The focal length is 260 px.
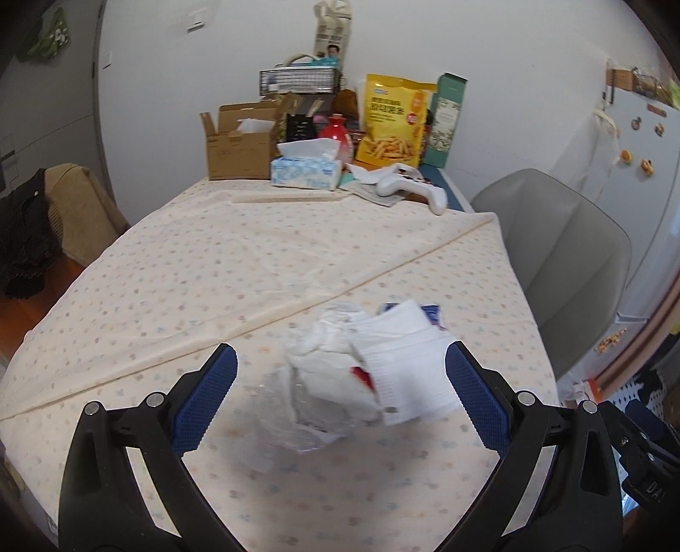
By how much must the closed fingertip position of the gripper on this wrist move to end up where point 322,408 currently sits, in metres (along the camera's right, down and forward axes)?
(-0.011, 0.058, 0.029)

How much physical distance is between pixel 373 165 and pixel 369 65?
1.351ft

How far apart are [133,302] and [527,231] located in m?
0.784

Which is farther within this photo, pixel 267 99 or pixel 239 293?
pixel 267 99

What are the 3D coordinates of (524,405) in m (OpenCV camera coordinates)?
(0.057, 0.041, 0.057)

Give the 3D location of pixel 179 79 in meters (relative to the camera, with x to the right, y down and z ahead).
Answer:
(-0.704, -0.845, 0.747)

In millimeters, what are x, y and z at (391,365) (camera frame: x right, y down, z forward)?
(35, 65, 170)

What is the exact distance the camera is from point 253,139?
49.2cm

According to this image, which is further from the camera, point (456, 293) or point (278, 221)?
point (278, 221)

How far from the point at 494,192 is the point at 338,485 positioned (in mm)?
676

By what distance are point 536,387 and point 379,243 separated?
11.46 inches

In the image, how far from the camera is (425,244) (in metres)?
0.375

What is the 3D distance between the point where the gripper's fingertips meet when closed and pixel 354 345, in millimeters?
59

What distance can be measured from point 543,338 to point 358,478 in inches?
21.71

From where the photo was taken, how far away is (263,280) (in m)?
0.302

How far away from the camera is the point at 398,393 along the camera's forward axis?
0.154 m

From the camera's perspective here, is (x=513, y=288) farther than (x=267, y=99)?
No

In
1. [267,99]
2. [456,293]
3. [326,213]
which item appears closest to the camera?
[456,293]

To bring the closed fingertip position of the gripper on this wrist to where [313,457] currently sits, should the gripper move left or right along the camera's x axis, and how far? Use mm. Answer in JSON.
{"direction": "left", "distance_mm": 20}

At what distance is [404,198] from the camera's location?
0.541m

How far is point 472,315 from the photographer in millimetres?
291

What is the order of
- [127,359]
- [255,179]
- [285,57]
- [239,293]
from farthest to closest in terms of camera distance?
[285,57] → [255,179] → [239,293] → [127,359]

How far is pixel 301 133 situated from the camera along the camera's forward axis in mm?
735

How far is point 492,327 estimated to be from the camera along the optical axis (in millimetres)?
278

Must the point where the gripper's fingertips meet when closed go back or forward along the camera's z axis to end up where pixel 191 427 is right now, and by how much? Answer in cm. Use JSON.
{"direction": "back", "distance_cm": 6.8}

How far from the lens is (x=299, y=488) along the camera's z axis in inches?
5.50

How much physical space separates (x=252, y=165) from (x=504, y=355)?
0.577m
